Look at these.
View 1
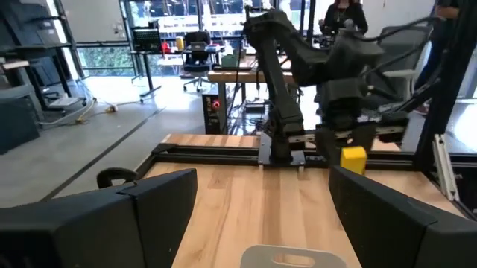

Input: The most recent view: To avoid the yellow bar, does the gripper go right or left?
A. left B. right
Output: A.
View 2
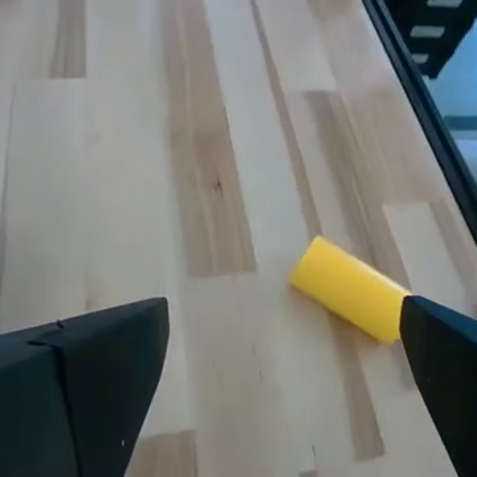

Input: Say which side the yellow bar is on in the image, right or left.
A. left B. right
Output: B.
